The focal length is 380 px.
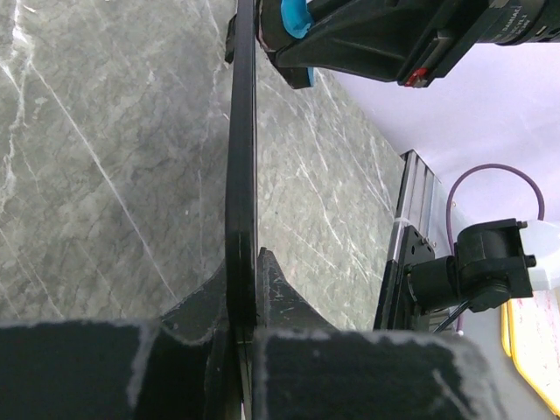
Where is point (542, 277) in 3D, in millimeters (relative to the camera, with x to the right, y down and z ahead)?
(269, 69, 388)

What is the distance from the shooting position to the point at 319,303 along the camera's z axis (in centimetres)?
39.3

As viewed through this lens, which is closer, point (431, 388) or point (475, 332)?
point (431, 388)

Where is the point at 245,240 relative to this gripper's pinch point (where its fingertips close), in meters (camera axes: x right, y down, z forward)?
(0.003, -0.012, -0.074)

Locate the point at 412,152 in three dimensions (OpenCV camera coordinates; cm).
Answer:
(24.3, -10.5, 69.9)

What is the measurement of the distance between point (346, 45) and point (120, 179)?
194mm

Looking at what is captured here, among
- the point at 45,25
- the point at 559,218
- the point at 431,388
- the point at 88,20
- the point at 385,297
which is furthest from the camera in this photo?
the point at 559,218

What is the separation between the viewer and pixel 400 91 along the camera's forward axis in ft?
2.082

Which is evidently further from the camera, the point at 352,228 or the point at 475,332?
the point at 475,332

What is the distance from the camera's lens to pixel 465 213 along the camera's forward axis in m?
0.761

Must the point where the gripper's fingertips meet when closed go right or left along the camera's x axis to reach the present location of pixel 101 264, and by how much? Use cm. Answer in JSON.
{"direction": "left", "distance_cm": 11.5}

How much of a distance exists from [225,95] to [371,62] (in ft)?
0.686

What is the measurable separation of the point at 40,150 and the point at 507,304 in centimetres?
79.7

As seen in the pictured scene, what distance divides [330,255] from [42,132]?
0.991 feet

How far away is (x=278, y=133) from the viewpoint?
452mm

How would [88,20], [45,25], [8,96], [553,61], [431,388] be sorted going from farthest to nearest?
[553,61], [88,20], [45,25], [8,96], [431,388]

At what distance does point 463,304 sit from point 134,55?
17.43 inches

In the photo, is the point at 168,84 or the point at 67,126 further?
the point at 168,84

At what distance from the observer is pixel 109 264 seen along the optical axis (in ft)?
0.866

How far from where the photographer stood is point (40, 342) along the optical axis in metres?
0.032

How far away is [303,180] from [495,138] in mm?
398

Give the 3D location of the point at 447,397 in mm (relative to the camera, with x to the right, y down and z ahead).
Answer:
(14, 15, 31)

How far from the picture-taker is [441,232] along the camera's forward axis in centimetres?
65.5

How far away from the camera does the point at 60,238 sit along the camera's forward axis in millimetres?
249

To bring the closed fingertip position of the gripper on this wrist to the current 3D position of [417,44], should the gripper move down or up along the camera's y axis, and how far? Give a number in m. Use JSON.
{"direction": "up", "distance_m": 0.113}

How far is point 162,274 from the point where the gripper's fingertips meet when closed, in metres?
0.164

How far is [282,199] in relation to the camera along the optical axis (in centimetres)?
41.3
